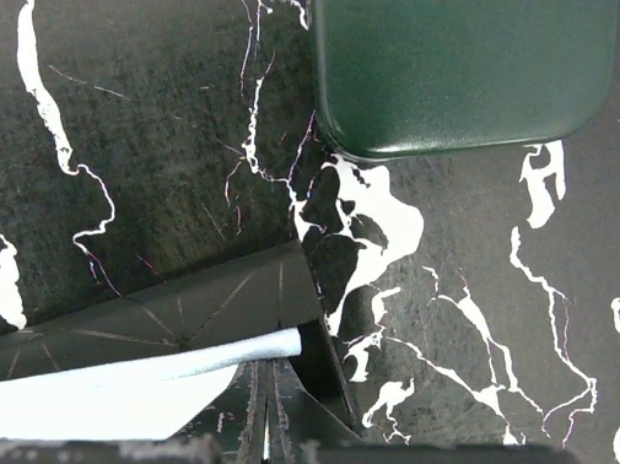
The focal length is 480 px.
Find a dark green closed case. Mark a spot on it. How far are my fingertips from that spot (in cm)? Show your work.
Where the fingertips would meet: pixel (265, 362), depth ≈ 14.9 cm
Dark green closed case: pixel (463, 68), depth ≈ 11.4 cm
Ahead = object depth - fingertip depth = 11.4 - 14.9 = -3.5 cm
Right of the fingertips ≈ 4.8 cm
Down from the fingertips ≈ -7.5 cm
Distance = sqrt(ahead^2 + right^2 + down^2) = sqrt((-3.5)^2 + 4.8^2 + (-7.5)^2) = 9.6 cm
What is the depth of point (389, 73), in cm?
11.5
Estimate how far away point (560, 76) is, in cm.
11.4
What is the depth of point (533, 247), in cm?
15.5
